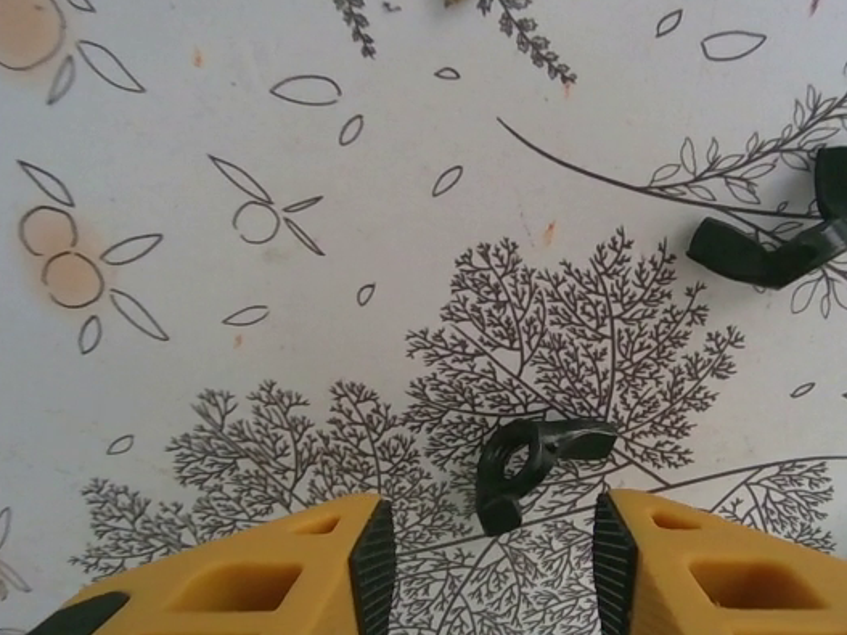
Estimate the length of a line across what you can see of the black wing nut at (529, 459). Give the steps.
Physical size ≈ 2.2 cm
Edge pixels: (476, 501), (582, 418)
Size in pixels = √((582 − 476)² + (501 − 418)²) = 135 px
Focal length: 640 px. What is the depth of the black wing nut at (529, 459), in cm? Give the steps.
Depth = focal length × physical size ÷ size in pixels = 640 × 2.2 ÷ 135 = 10.4 cm
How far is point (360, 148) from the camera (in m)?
0.092
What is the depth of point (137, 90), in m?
0.091
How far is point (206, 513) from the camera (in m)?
0.109
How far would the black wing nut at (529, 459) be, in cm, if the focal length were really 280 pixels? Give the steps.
Depth = focal length × physical size ÷ size in pixels = 280 × 2.2 ÷ 135 = 4.6 cm
